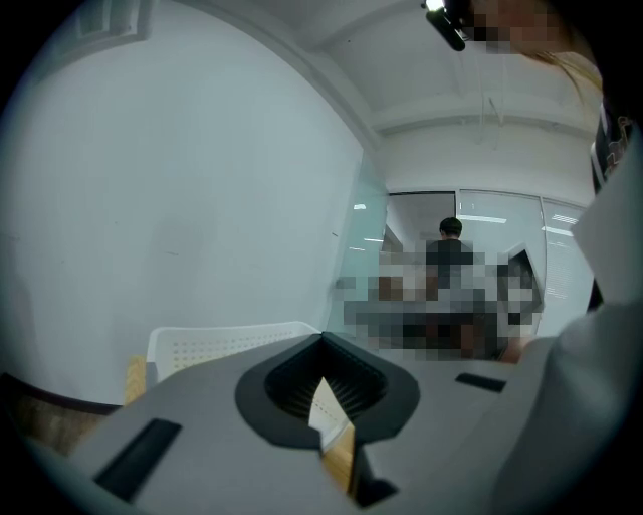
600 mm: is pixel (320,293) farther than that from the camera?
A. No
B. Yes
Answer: B. Yes
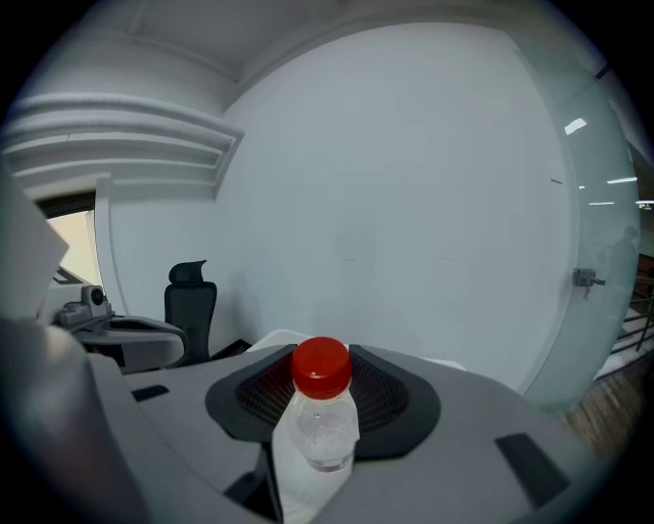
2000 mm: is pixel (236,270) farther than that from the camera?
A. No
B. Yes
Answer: A. No
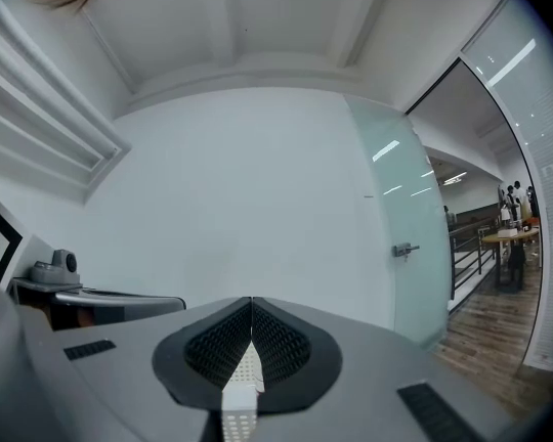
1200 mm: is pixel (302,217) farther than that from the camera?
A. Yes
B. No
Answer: B. No
